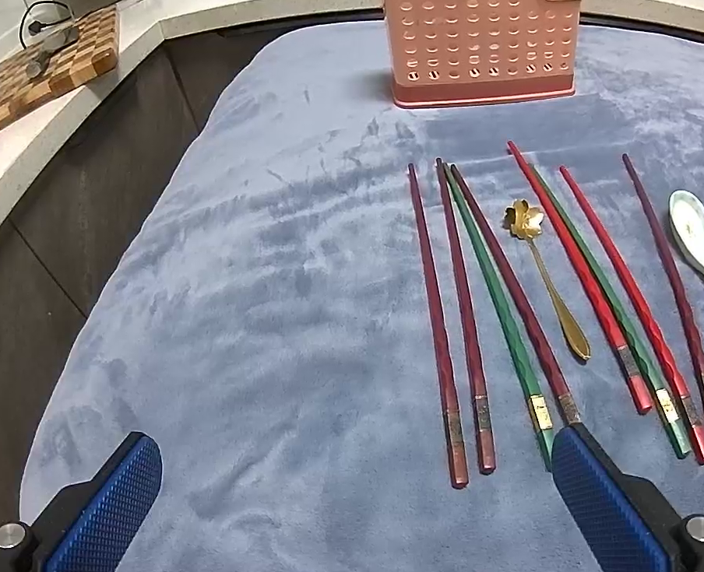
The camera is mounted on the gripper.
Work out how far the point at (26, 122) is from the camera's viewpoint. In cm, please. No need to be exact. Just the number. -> 49
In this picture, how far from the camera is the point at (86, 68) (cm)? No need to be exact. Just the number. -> 51
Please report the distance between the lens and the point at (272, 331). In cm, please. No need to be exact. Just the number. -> 28
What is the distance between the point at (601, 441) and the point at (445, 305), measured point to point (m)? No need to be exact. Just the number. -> 0.12
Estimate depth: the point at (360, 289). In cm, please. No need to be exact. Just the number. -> 29
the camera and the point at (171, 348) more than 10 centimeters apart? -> yes
